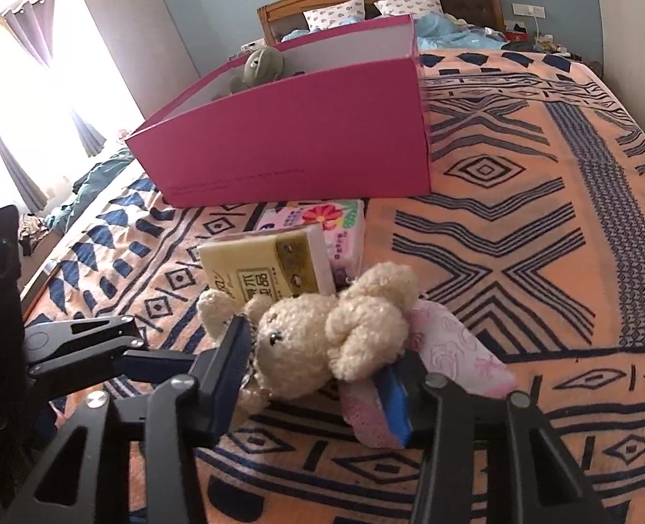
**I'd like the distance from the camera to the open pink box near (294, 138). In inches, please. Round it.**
8

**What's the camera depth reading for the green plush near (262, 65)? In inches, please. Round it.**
12

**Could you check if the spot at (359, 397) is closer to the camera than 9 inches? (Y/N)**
Y

